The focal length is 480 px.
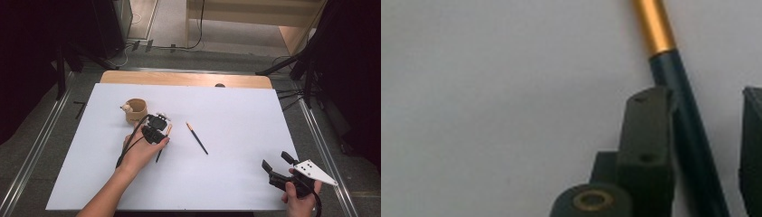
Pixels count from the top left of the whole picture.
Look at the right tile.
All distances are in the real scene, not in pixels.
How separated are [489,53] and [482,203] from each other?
0.118 ft

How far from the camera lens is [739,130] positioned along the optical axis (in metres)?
0.111

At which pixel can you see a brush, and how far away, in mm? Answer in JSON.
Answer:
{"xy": [693, 148], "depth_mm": 103}

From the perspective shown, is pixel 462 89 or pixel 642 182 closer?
pixel 642 182

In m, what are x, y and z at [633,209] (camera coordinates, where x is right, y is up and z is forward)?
(0.010, -0.016, 0.073)

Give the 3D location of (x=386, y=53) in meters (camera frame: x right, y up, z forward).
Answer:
(-0.043, 0.013, 0.124)

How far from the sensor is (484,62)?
121mm

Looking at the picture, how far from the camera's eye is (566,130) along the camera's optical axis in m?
0.117

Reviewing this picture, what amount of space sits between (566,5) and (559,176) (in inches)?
1.65

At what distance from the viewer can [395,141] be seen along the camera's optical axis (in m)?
0.122

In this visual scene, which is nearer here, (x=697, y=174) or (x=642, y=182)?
(x=642, y=182)

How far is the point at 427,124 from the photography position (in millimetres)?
121

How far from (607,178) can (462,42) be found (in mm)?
59

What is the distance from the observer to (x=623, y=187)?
73 mm

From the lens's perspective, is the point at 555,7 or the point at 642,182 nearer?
the point at 642,182

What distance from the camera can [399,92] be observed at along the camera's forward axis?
12.3cm

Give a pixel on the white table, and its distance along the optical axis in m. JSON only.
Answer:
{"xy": [416, 57], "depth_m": 0.123}

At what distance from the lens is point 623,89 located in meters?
0.116

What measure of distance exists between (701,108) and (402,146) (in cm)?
7.2
